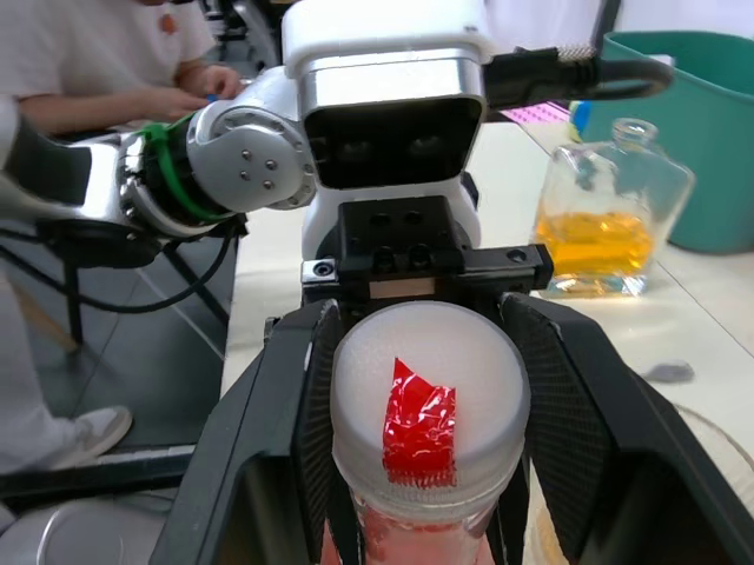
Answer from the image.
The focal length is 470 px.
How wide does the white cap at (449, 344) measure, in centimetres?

My estimate is 3.4 cm.

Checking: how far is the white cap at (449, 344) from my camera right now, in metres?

Somewhere near 0.089 m.

